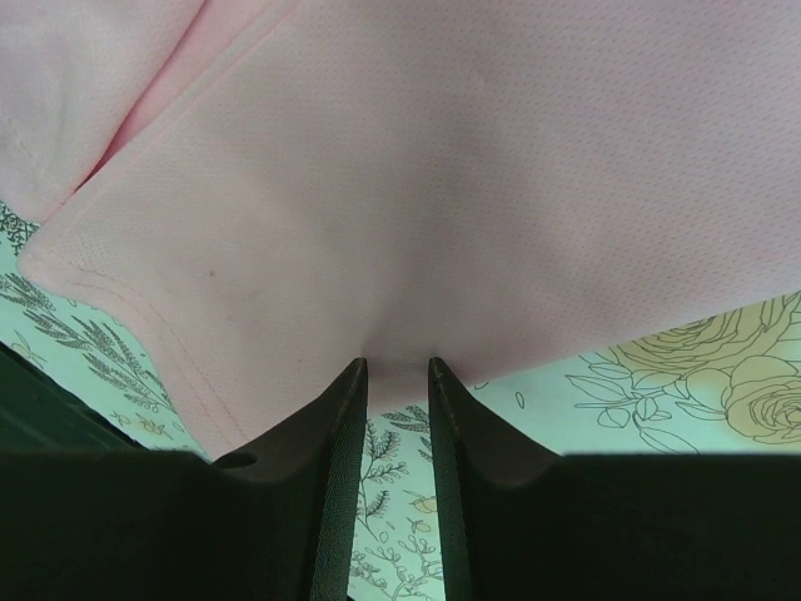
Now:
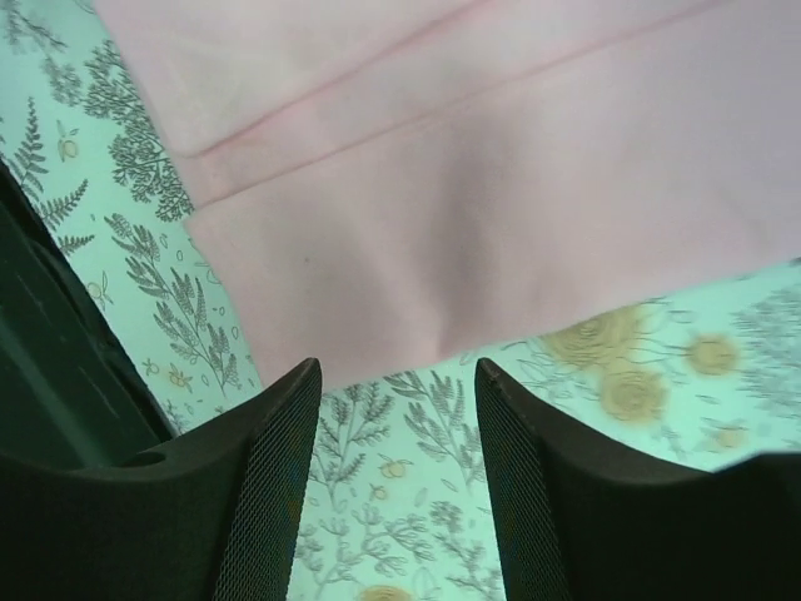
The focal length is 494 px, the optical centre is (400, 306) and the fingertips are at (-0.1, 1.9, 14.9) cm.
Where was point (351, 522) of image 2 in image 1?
[400, 551]
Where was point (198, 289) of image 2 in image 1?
[113, 336]
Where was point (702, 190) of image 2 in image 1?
out of view
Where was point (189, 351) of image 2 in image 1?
[145, 400]
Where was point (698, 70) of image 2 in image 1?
out of view
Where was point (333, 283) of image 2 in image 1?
[260, 299]
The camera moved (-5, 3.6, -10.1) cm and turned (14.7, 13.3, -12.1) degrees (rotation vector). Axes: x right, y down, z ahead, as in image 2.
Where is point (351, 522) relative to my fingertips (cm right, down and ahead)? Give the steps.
Same point in image 1: (400, 551)
Lens distortion: small
Corrected for the turn = (400, 551) rotated by (-14.7, -13.3, 12.1) degrees = (191, 732)
Disparity in y = 732 - 522 = 210 px
Pixels from centre = 732 - 306 = 426 px
Depth = (focal length * move down - pixels from centre * move ahead) / disparity = (494 * 3.6 - 426 * (-10.1)) / 210 = (1778.4 - (-4302.6)) / 210 = 6081 / 210 = 29.0 cm
Right of the camera ≈ -3.0 cm
Down from the camera ≈ 12.8 cm
From the fingertips = (right, down, depth) - fingertips = (-3.0, 12.8, 29.0) - (-0.1, 1.9, 14.9) = (-2.9, 10.9, 14.1) cm
Between the fingers? no
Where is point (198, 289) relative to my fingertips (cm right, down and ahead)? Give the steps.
Same point in image 1: (113, 336)
Lens distortion: small
Corrected for the turn = (113, 336) rotated by (-14.7, -13.3, 12.1) degrees = (-98, 395)
Disparity in x = -98 - 198 = -296 px
Pixels from centre = -98 - 400 = -498 px
Depth = (focal length * move right - pixels from centre * move ahead) / disparity = (494 * (-5) - (-498) * (-10.1)) / (-296) = (-2470 - 5029.8) / (-296) = -7499.8 / (-296) = 25.3 cm
Right of the camera ≈ -10.5 cm
Down from the camera ≈ -0.8 cm
From the fingertips = (right, down, depth) - fingertips = (-10.5, -0.8, 25.3) - (-0.1, 1.9, 14.9) = (-10.4, -2.7, 10.4) cm
Between the fingers? no
